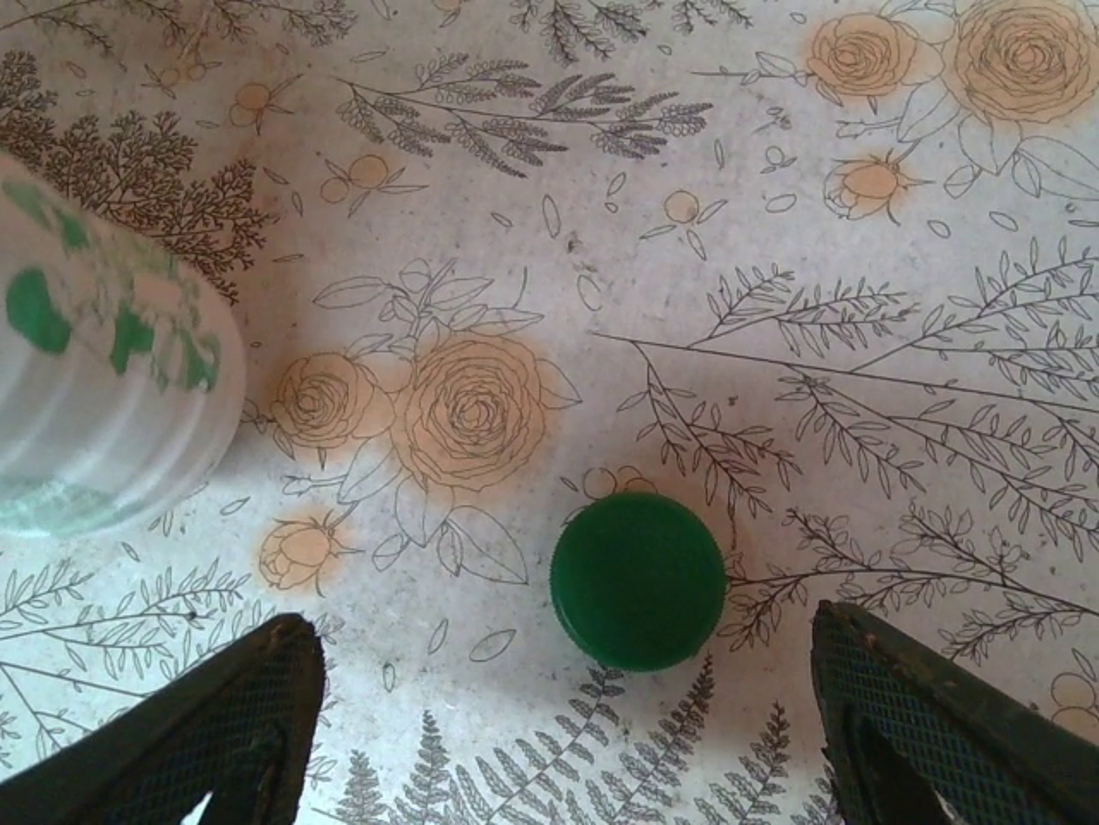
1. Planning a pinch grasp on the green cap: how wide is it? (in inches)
Somewhere near 1.5 inches.
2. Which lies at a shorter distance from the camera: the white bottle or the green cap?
It's the white bottle.
